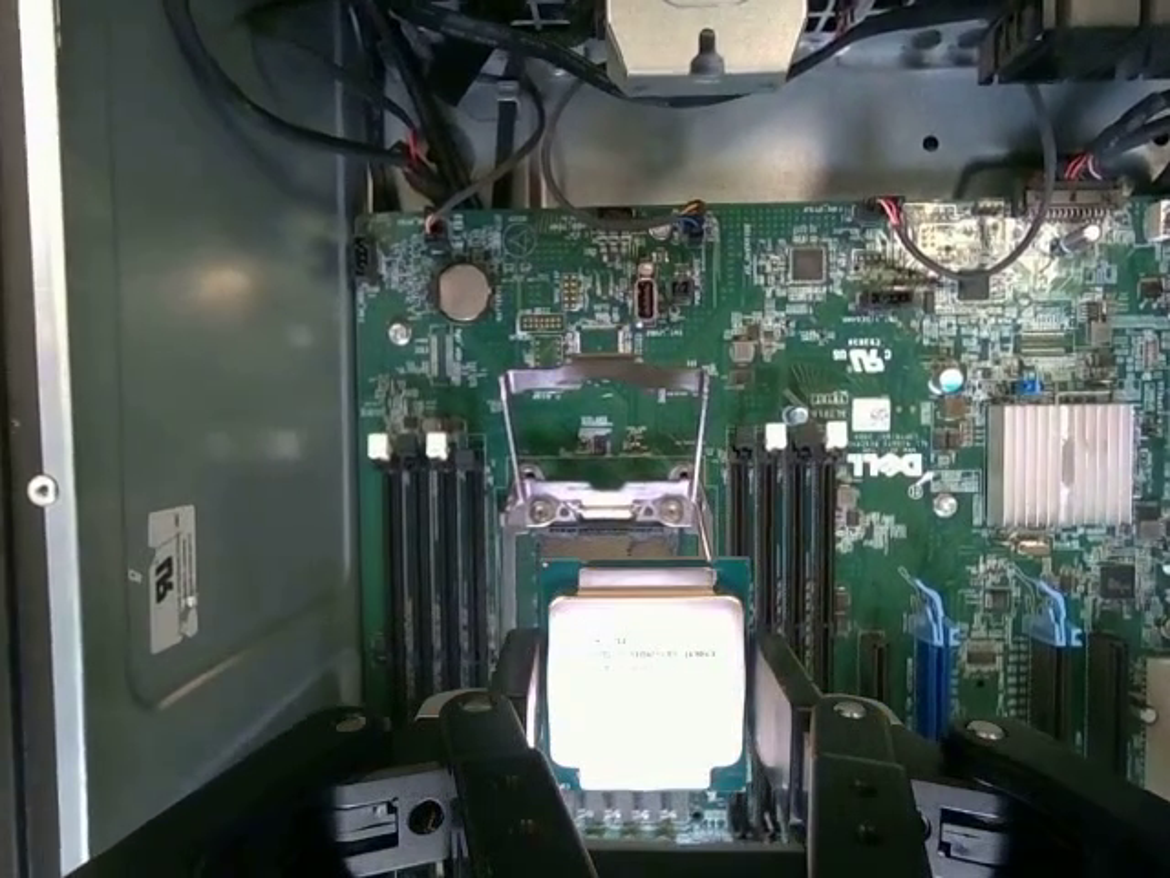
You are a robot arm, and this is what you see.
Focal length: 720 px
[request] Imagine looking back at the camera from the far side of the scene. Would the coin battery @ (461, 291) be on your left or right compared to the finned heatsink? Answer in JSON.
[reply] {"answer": "right"}
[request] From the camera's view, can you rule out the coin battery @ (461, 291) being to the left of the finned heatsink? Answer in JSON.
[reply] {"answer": "no"}
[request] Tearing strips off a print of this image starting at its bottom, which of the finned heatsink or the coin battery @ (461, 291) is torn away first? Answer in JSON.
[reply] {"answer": "the finned heatsink"}
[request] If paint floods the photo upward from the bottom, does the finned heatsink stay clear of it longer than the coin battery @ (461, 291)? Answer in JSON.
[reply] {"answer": "no"}
